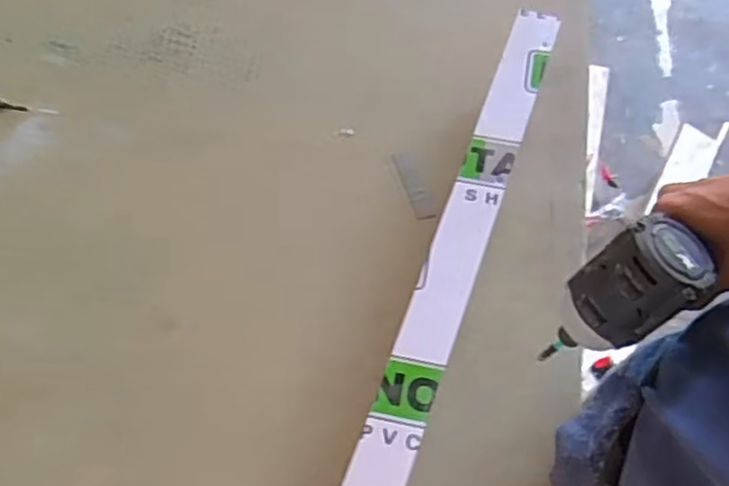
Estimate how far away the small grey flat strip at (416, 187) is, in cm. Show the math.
Endpoints: (398, 153), (430, 219)
True span ≈ 7.8 cm
Span in the image = √((430 - 398)² + (219 - 153)²) = 73 px
Focal length ≈ 700 px
Distance = focal length × true span / span in the image = 700 × 7.8 / 73 = 74.8 cm
